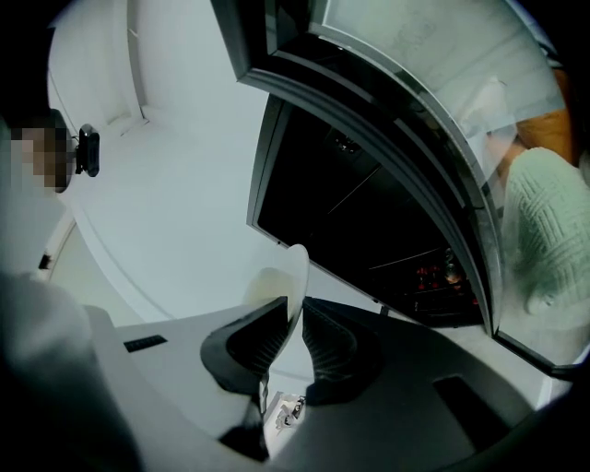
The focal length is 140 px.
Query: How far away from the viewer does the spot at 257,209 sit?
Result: Around 290 millimetres.
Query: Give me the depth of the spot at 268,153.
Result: Around 170 millimetres.
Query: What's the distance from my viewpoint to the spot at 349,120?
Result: Around 61 millimetres.
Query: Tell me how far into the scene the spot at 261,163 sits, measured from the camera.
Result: Around 188 millimetres.
